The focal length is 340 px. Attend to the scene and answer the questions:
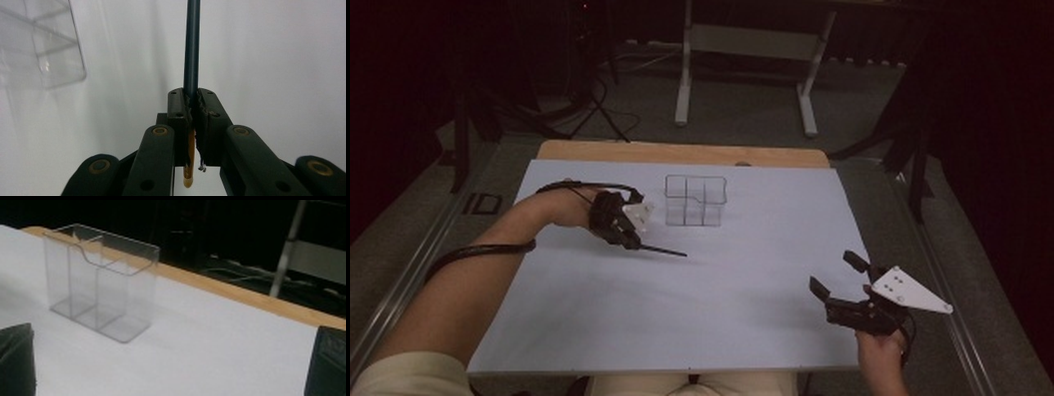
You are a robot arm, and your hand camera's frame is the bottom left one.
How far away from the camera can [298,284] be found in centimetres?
218.5

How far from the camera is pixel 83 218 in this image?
66.43 inches

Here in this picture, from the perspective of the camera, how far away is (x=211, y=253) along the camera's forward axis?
2255 mm

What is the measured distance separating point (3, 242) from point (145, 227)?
3.479ft

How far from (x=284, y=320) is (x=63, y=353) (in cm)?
30.1

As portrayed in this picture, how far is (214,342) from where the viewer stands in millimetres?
413

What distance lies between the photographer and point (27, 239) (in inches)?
25.65

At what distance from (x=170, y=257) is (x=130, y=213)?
45.2 centimetres

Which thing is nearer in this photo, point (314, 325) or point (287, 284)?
point (314, 325)

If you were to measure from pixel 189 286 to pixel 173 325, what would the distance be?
0.125 meters

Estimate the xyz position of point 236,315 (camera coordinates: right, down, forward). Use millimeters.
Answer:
(85, 26, 478)

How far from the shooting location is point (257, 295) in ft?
1.950

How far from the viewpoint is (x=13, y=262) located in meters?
0.547

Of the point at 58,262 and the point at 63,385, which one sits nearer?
the point at 63,385

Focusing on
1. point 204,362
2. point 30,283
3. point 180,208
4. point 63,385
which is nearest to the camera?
point 63,385

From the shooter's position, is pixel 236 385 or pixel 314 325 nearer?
pixel 236 385

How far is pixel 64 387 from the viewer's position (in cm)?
31.0

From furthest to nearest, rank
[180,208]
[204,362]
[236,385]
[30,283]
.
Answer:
[180,208] → [30,283] → [204,362] → [236,385]

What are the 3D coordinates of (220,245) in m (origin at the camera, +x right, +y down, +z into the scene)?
(0.292, -0.324, 2.221)

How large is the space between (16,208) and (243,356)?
1.334m

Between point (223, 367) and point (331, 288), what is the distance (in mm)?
1984

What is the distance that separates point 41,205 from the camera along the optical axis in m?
1.502

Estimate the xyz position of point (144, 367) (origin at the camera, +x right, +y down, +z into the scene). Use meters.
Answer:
(-0.031, 0.074, 0.353)
